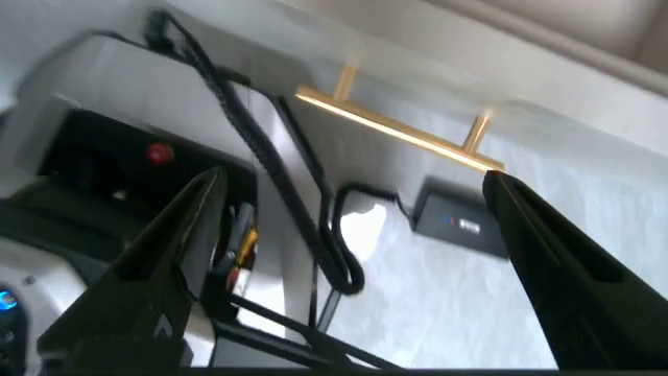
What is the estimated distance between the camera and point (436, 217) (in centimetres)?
71.4

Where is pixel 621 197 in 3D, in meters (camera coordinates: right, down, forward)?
(0.609, 0.025, 0.710)

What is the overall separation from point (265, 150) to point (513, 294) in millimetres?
696

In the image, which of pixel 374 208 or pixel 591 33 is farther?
pixel 374 208

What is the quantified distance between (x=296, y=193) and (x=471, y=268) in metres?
0.510

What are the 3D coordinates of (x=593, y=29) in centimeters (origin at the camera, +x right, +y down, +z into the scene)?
(19.4, -11.6, 25.1)

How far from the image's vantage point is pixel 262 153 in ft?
1.318

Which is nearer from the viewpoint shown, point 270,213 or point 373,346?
point 270,213

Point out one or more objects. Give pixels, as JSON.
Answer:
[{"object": "gold handle", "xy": [402, 124]}]

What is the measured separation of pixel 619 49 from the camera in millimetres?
252

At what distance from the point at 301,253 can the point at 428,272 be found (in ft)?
1.315

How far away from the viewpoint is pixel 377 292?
30.74 inches

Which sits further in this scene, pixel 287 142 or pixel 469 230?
pixel 469 230

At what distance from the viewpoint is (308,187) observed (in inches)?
16.80

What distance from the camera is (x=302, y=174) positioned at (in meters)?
0.421

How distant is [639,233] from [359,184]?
61.6cm

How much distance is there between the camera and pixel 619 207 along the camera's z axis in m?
0.715

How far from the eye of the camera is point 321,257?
45.1 centimetres
